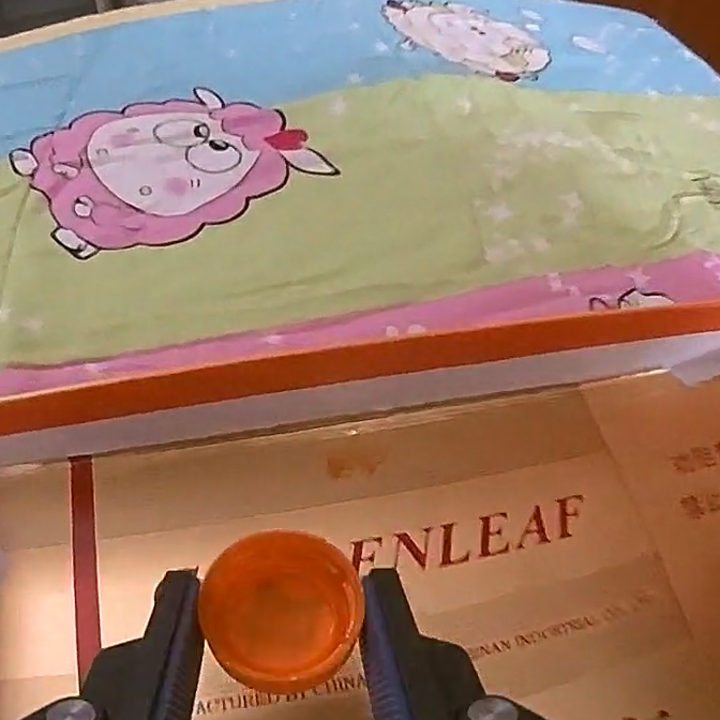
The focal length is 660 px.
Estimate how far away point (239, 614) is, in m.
0.12
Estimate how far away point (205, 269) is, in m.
0.22
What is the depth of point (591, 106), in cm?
28.5
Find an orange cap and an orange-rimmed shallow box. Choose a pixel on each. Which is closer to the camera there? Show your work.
Orange cap: at (281, 597), depth ≈ 12.0 cm
Orange-rimmed shallow box: at (572, 491), depth ≈ 17.0 cm
Depths: 12.0 < 17.0
Closer to the camera: orange cap
